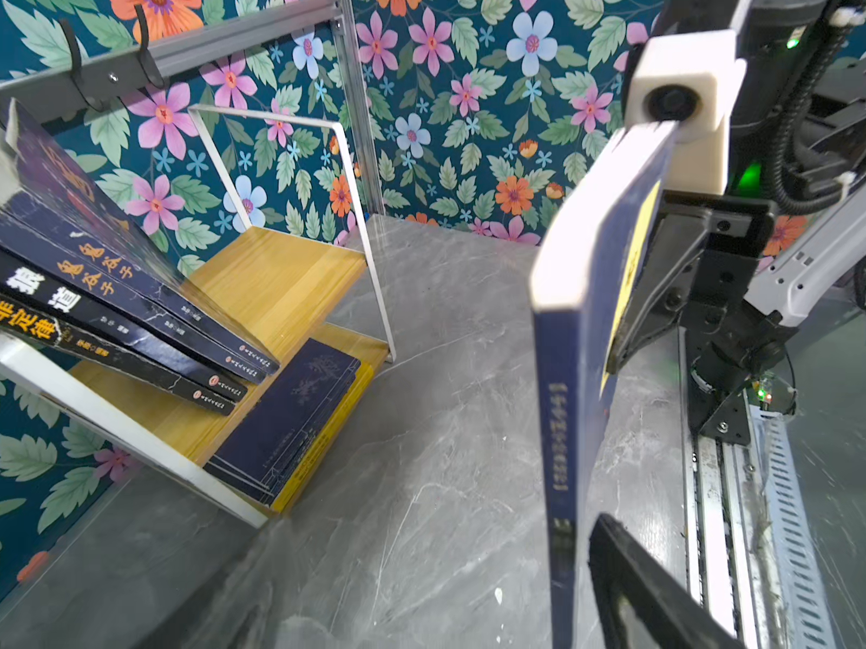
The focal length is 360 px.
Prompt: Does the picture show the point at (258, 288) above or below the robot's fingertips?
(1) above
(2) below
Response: 1

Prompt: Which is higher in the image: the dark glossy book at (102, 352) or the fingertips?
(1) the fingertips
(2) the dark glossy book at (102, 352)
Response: 2

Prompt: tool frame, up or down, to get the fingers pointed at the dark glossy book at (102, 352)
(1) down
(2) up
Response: 1

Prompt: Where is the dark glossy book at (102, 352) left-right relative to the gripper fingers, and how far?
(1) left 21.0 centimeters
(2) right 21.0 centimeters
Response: 1

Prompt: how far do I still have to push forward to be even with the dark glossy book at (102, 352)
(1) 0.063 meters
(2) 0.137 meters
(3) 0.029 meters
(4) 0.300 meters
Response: 2

